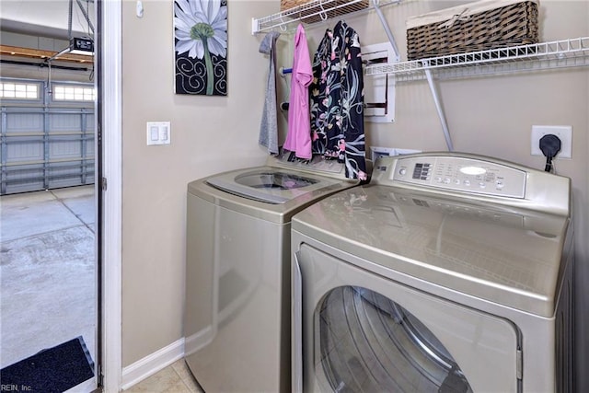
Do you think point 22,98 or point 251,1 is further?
point 22,98

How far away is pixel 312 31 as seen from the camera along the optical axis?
2064mm

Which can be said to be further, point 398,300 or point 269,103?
point 269,103

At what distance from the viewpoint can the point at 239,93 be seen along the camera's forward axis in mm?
2006

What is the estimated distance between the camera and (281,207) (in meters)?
1.20

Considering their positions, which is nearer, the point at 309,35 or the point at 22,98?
the point at 309,35

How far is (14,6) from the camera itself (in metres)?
3.54

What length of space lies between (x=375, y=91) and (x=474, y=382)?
4.75ft

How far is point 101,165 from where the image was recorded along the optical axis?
1.55 m

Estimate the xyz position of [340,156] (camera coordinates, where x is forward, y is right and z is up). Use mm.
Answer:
(1662, 229, 195)

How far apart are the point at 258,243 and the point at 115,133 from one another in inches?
34.2

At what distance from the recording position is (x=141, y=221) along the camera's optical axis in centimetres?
167

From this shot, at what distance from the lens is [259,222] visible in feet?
3.97

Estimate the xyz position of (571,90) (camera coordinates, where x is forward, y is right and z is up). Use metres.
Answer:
(1.24, 1.02, 0.39)

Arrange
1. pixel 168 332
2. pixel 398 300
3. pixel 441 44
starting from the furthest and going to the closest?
pixel 168 332 → pixel 441 44 → pixel 398 300

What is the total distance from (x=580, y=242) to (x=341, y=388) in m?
1.03

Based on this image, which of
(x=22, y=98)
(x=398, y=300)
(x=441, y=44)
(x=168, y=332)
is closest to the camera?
(x=398, y=300)

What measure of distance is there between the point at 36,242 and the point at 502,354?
4.39 meters

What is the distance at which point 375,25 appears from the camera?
5.80 ft

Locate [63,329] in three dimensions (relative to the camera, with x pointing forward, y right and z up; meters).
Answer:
(2.17, -1.48, -0.85)

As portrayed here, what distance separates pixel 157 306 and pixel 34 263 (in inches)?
85.2

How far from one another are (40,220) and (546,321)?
5.44 metres

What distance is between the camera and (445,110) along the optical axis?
155 centimetres
